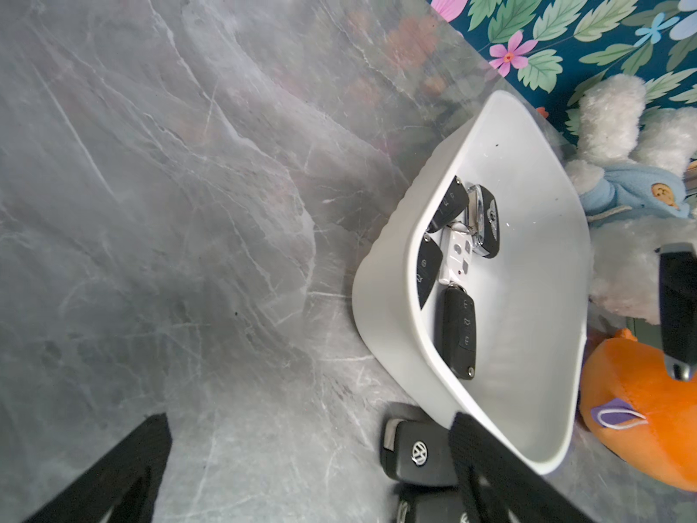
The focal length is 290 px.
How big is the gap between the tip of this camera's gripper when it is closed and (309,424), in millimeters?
81

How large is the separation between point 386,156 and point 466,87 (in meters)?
0.20

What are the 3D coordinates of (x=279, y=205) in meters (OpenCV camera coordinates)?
(-0.046, -0.033, 0.183)

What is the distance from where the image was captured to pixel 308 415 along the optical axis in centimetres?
16.6

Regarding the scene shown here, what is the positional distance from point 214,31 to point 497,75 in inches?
15.53

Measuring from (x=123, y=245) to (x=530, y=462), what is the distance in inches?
9.29

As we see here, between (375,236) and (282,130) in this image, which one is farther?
(375,236)

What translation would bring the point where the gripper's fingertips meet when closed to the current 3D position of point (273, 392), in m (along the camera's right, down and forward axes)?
(-0.031, 0.017, 0.062)

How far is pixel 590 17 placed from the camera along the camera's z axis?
41.3 centimetres

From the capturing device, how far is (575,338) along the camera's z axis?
0.23 meters

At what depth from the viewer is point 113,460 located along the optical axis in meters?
0.07

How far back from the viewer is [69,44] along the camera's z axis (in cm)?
13.2

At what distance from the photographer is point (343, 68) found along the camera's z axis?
0.814 ft

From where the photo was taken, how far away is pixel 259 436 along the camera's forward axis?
0.484ft

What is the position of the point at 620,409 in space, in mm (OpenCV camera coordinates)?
(238, 123, 288)

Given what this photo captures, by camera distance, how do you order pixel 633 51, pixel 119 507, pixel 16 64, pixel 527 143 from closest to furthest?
pixel 119 507 → pixel 16 64 → pixel 527 143 → pixel 633 51

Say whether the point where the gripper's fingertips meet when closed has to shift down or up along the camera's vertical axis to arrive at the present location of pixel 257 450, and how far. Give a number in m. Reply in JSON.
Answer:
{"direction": "down", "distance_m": 0.040}

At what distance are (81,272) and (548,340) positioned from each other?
0.996 feet

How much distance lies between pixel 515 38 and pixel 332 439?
1.717 feet

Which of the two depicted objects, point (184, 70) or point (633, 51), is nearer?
point (184, 70)

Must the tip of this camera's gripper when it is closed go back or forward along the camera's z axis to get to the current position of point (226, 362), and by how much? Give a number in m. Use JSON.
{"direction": "forward", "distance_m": 0.051}

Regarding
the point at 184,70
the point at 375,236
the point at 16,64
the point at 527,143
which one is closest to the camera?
the point at 16,64

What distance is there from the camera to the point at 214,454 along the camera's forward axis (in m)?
0.13

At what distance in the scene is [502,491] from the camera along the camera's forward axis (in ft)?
0.25

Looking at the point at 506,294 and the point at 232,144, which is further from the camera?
the point at 506,294

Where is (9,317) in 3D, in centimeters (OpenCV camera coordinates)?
(-13.5, 2.1, 10.0)

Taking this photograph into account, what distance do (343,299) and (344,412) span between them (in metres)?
0.07
